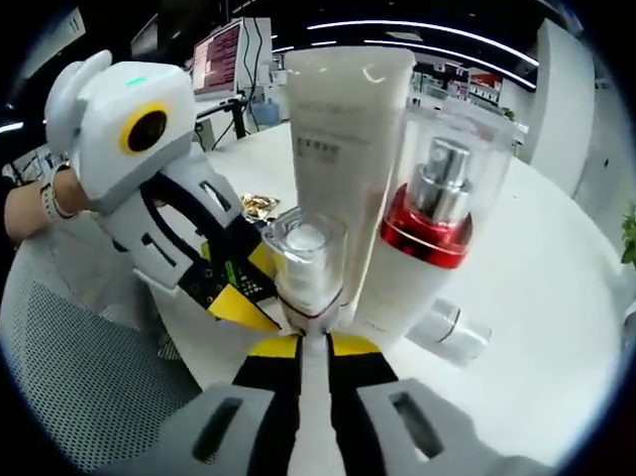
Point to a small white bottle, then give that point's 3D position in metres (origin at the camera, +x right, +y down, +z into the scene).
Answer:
[306, 261], at (-0.004, 0.008, 0.076)

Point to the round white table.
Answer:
(540, 288)

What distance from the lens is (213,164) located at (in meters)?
0.42

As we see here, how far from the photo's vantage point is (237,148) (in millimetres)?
480

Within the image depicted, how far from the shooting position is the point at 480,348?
0.427 feet

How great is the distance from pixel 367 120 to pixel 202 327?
0.20m

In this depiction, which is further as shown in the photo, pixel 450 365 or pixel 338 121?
pixel 450 365

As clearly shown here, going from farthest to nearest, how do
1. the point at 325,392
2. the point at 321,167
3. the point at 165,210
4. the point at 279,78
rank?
the point at 279,78 → the point at 165,210 → the point at 325,392 → the point at 321,167

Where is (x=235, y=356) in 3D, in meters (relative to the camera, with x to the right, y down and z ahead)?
(-0.069, 0.100, 0.149)

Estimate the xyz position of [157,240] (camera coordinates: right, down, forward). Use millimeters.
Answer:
(-88, 1, 93)

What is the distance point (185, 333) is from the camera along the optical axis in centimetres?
15.9

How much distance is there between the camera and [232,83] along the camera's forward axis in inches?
15.98

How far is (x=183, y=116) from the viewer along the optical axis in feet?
0.26

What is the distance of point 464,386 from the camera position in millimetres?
115

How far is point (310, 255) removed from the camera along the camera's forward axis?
7.5cm

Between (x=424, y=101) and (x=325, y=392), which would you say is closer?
(x=325, y=392)

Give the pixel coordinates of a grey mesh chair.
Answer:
(66,370)

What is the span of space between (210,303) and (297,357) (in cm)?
5.7

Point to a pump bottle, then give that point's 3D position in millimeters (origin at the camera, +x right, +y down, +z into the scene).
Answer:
[434,218], at (41, -7, 67)

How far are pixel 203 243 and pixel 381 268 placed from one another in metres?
0.23

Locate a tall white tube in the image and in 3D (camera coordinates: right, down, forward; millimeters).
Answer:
[343,138], at (10, -39, 77)

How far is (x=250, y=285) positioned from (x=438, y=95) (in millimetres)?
3549
